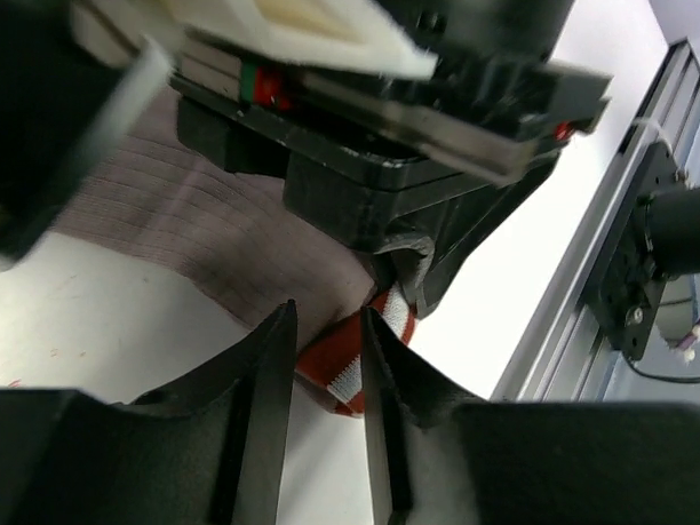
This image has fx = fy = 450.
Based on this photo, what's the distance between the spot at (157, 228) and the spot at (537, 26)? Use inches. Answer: 4.8 in
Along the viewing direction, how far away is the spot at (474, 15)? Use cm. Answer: 8.0 cm
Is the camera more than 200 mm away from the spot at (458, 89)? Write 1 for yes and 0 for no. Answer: 0
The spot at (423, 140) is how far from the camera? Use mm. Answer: 69 mm
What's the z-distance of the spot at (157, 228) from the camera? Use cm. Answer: 14.7 cm
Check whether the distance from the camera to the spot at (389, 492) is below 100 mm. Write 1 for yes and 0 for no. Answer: 1
